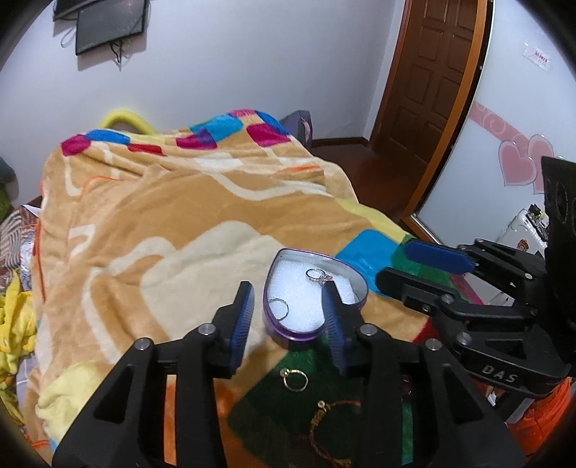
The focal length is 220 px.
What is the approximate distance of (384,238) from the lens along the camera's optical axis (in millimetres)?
298

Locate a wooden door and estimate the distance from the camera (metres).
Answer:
(428, 72), 1.111 metres

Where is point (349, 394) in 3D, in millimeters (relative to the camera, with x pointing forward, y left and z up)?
(145, -52, -138)

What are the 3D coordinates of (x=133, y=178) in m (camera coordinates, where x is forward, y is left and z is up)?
(0.374, 0.325, 0.112)

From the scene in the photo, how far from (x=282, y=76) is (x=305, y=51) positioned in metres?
0.250

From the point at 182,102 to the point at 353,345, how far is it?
4.489 ft

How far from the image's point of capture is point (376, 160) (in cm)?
185.1

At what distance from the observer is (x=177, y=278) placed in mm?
213

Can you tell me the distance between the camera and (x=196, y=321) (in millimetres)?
185

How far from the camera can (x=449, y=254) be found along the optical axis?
0.422 feet

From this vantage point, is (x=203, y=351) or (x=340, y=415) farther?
(x=340, y=415)

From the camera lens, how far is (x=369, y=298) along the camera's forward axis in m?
0.222

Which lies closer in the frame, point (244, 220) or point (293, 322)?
point (293, 322)

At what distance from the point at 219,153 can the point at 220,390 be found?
555 millimetres

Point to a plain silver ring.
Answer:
[279, 309]

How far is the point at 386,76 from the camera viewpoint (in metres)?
1.466

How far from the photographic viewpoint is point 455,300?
0.087 metres

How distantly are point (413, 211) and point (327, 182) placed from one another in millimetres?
893

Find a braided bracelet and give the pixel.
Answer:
(329, 432)

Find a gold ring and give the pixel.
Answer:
(295, 380)

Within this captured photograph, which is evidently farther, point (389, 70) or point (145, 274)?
point (389, 70)

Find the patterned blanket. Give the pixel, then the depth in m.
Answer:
(162,223), 0.240 m

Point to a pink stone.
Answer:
[327,278]
